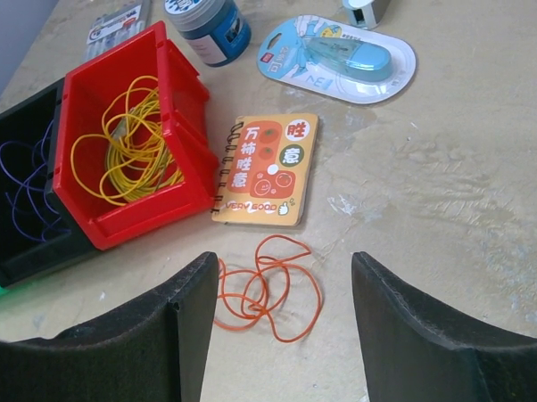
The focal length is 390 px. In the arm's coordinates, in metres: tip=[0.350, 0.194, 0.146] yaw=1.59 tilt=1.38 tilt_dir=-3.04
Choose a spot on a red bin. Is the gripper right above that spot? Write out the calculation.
Red bin: pixel (148, 57)
Going straight down, the gripper lands at: (367, 324)
Gap right in the image ≈ -0.174 m
Gap up in the image ≈ 0.257 m
Image right, in the arm's axes = (cos(yaw), sin(yaw)) = (cos(1.59), sin(1.59)) = (-0.019, 1.000)
Image up, in the arm's axes = (-sin(yaw), cos(yaw)) = (-1.000, -0.019)
Move = gap right × image right + gap up × image up = -0.174 × (-0.019, 1.000) + 0.257 × (-1.000, -0.019) = (-0.254, -0.179) m
Target = tip + move = (0.350, 0.194) + (-0.254, -0.179) = (0.096, 0.015) m
Distance to move = √((-0.254)² + (-0.179)²) = 0.311 m
Lined up (within 0.02 m)? 0.311 ≥ 0.02, so no
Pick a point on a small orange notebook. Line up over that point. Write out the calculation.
Small orange notebook: pixel (271, 140)
Going straight down, the gripper lands at: (367, 324)
Gap right in the image ≈ -0.065 m
Gap up in the image ≈ 0.160 m
Image right, in the arm's axes = (cos(yaw), sin(yaw)) = (cos(1.59), sin(1.59)) = (-0.019, 1.000)
Image up, in the arm's axes = (-sin(yaw), cos(yaw)) = (-1.000, -0.019)
Move = gap right × image right + gap up × image up = -0.065 × (-0.019, 1.000) + 0.160 × (-1.000, -0.019) = (-0.159, -0.068) m
Target = tip + move = (0.350, 0.194) + (-0.159, -0.068) = (0.191, 0.126) m
Distance to move = √((-0.159)² + (-0.068)²) = 0.173 m
Already lined up (within 0.02 m)? 0.173 ≥ 0.02, so no
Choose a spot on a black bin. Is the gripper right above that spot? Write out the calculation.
Black bin: pixel (21, 235)
Going straight down, the gripper lands at: (367, 324)
Gap right in the image ≈ -0.343 m
Gap up in the image ≈ 0.111 m
Image right, in the arm's axes = (cos(yaw), sin(yaw)) = (cos(1.59), sin(1.59)) = (-0.019, 1.000)
Image up, in the arm's axes = (-sin(yaw), cos(yaw)) = (-1.000, -0.019)
Move = gap right × image right + gap up × image up = -0.343 × (-0.019, 1.000) + 0.111 × (-1.000, -0.019) = (-0.104, -0.345) m
Target = tip + move = (0.350, 0.194) + (-0.104, -0.345) = (0.246, -0.151) m
Distance to move = √((-0.104)² + (-0.345)²) = 0.360 m
Lined up (within 0.02 m)? 0.360 ≥ 0.02, so no
